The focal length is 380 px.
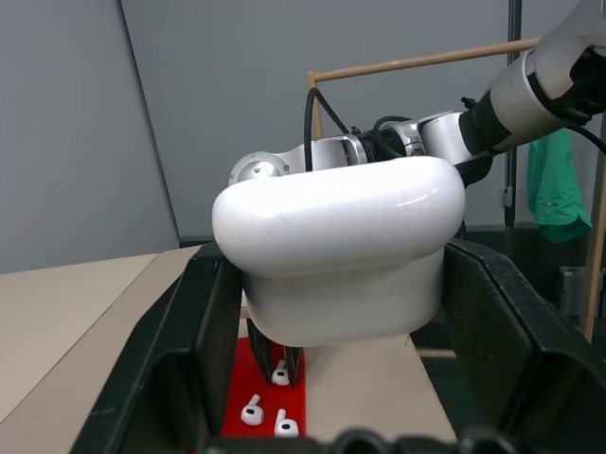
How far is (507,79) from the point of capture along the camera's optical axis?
29.1 cm

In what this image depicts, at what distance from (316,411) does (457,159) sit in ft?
0.81

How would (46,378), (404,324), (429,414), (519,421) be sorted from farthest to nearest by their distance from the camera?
(46,378) → (429,414) → (404,324) → (519,421)

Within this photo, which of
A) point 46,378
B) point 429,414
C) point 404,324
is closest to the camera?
point 404,324

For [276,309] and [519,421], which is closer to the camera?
[519,421]

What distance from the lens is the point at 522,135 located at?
300 millimetres

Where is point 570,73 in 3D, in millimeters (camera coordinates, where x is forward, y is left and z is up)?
(246, -179, 106)

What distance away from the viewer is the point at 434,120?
340mm

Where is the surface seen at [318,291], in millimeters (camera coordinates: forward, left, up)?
(88, -4, -14)

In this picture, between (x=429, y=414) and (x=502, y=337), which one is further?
(x=429, y=414)

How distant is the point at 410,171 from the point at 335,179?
0.01 meters

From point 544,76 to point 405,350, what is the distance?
0.816 ft

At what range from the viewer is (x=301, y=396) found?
0.30 meters

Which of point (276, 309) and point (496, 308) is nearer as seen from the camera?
point (496, 308)

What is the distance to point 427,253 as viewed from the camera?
0.08 m

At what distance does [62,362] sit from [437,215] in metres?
0.47

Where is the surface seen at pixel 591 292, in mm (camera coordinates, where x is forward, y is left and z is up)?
(956, -749, -162)

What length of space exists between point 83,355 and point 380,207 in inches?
18.02

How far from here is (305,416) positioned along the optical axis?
0.943ft

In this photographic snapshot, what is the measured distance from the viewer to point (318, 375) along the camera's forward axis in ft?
1.08

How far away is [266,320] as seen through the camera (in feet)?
0.31

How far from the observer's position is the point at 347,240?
0.241 ft

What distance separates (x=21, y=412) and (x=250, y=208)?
1.320ft
